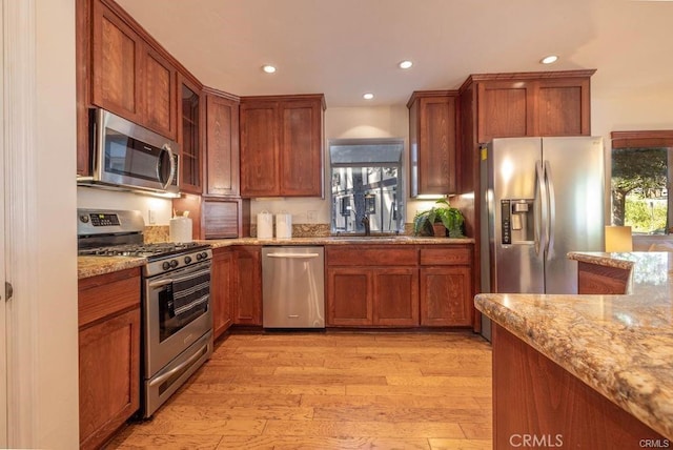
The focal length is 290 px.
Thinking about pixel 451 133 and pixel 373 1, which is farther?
pixel 451 133

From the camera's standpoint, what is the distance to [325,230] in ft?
11.5

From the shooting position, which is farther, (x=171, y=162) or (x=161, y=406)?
(x=171, y=162)

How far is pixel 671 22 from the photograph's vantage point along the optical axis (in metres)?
2.04

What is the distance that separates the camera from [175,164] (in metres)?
2.38

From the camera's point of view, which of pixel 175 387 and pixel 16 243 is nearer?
pixel 16 243

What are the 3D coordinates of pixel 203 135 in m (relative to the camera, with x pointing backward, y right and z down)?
(-2.89, -1.31, -0.88)

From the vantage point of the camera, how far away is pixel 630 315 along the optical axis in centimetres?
59

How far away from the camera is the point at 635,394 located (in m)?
0.34

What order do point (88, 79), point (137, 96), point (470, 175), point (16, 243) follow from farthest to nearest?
point (470, 175) > point (137, 96) > point (88, 79) > point (16, 243)

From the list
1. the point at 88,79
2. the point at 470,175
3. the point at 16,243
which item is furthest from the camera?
the point at 470,175

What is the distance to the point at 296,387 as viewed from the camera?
6.38 ft

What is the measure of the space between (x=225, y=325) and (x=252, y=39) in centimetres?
238

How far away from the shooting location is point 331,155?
11.9 feet

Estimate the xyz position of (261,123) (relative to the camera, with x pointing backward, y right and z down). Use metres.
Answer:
(-3.18, -0.81, -1.10)

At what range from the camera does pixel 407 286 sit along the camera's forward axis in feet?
9.25

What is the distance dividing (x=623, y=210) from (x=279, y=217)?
3851 millimetres

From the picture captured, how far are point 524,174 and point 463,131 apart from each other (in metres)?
0.80

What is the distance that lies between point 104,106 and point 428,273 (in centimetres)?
276

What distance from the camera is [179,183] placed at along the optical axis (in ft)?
8.16

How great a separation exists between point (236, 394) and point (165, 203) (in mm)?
1876

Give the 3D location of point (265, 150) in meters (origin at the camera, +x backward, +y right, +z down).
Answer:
(-3.19, -0.77, -0.80)

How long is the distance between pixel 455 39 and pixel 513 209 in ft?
4.65
